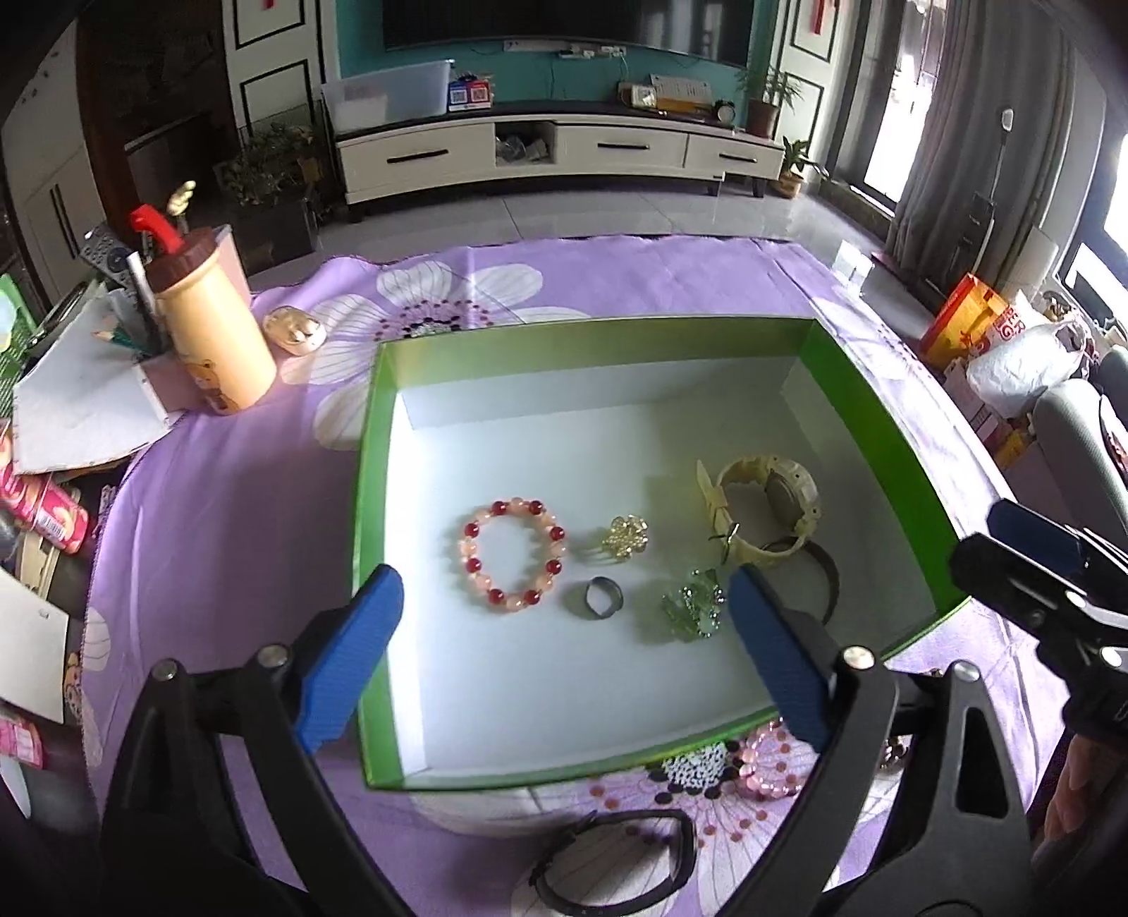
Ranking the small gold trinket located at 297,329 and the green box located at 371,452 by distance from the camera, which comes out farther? small gold trinket
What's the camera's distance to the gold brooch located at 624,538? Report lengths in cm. 22
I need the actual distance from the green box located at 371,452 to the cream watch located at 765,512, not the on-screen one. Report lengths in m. 0.22
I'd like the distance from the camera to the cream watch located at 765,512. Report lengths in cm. 24
